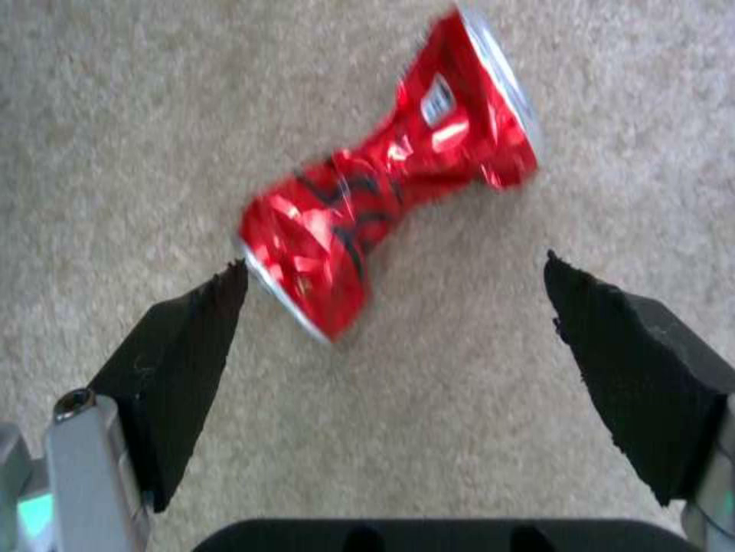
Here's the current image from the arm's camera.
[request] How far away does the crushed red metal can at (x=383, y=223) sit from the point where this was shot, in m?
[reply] About 0.15 m.
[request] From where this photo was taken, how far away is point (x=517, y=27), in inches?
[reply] About 7 in.
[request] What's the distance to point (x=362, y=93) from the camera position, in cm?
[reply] About 19 cm.
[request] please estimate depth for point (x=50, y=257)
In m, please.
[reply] About 0.21 m.
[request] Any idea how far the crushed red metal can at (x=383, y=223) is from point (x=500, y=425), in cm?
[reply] About 8 cm.
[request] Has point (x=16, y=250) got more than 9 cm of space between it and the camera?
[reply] Yes.
